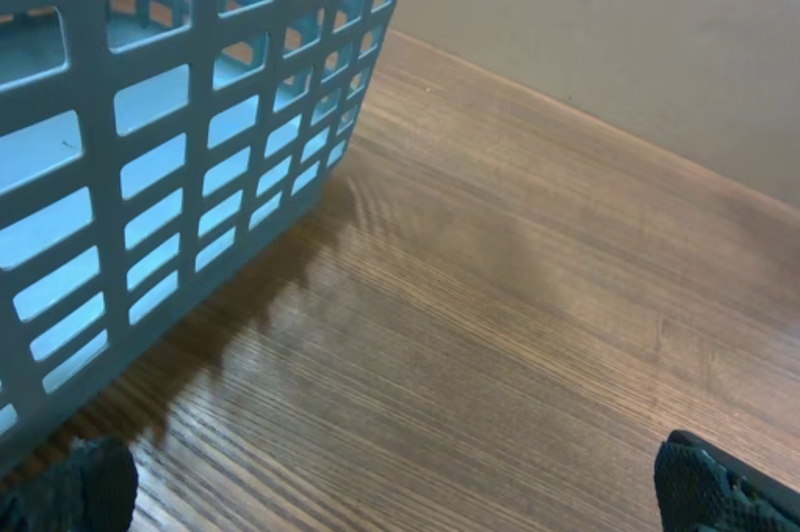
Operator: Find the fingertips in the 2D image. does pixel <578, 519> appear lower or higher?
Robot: lower
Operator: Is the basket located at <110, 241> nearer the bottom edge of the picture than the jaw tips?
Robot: no
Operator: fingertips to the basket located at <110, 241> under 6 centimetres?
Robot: no
